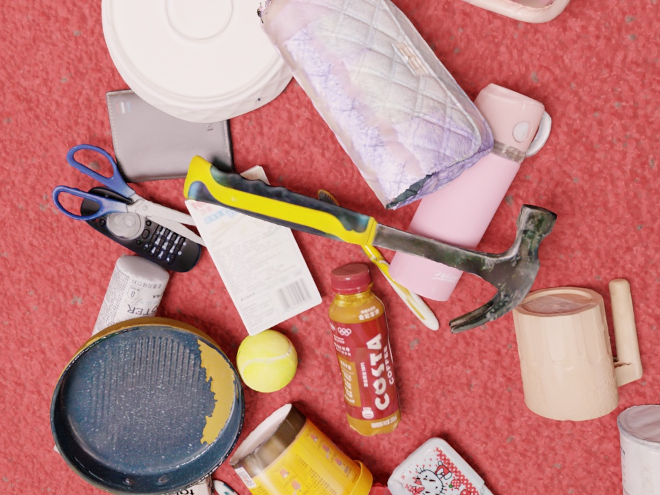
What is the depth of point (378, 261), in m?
0.64
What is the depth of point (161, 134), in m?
0.63
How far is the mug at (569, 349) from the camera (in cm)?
60.8
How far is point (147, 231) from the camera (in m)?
0.66
